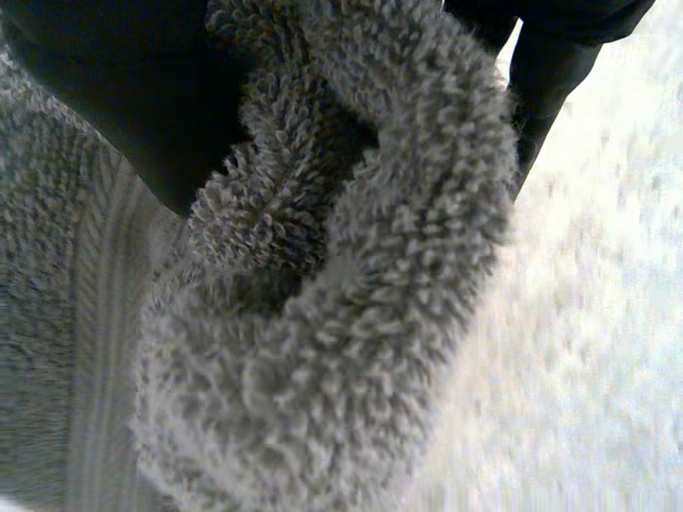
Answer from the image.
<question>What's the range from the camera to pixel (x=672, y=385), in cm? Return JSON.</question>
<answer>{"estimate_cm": 54.6}</answer>
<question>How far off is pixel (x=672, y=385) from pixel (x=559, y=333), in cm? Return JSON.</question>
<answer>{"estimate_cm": 17.4}</answer>
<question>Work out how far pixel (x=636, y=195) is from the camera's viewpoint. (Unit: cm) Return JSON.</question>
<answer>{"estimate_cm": 58.9}</answer>
